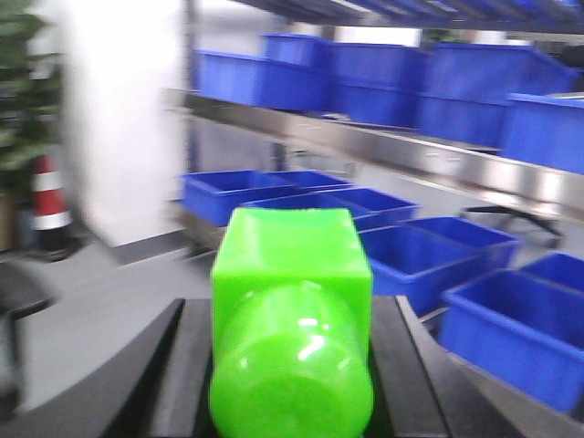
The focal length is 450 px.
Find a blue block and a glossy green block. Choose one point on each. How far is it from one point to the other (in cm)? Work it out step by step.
Blue block: at (212, 195), depth ~ 190.4 cm
Glossy green block: at (293, 274), depth ~ 8.7 cm
Difference in the image plane ~ 29.8 cm
Depth difference = 190.4 - 8.7 = 181.7 cm
Total distance = sqrt(difference in the image plane**2 + depth difference**2) = sqrt(29.8**2 + 181.7**2) = 184.1 cm
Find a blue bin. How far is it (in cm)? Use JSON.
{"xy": [516, 324], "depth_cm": 101.6}
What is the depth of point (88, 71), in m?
2.06
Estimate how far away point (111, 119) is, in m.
2.06
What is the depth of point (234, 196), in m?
1.87
